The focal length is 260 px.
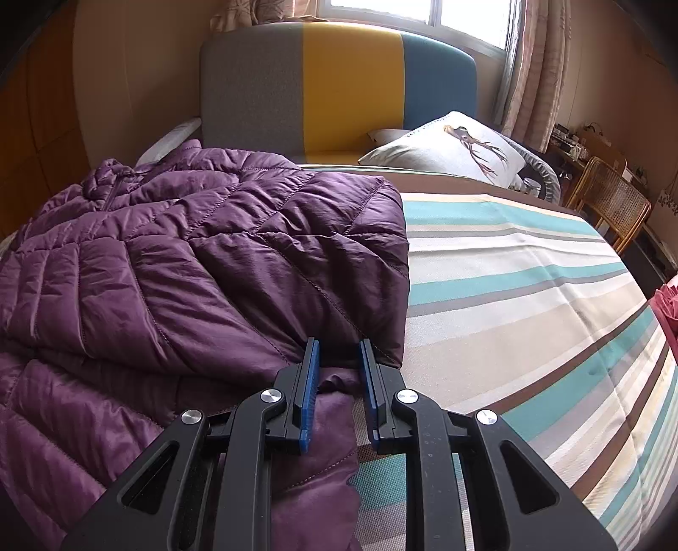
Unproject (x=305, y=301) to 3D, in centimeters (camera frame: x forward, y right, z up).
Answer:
(12.4, -1.6, -0.9)

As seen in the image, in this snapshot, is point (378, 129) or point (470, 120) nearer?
point (470, 120)

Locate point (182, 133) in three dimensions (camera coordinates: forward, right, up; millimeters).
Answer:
(564, -456, 433)

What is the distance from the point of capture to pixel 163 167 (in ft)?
0.736

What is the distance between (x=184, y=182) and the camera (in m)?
0.200

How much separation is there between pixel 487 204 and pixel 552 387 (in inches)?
8.80

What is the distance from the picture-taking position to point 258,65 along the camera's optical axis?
628 mm

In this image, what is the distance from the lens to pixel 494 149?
0.585 meters

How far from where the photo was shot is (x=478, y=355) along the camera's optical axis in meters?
0.137

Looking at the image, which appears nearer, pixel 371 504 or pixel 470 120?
pixel 371 504

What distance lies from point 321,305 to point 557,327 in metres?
0.187

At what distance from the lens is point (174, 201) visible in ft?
0.561

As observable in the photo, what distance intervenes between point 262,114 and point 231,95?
0.141 meters

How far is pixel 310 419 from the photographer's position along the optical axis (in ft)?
0.256

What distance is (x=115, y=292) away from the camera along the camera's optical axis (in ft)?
0.326

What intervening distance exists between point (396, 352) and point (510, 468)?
0.080 metres

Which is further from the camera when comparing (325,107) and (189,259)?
(325,107)
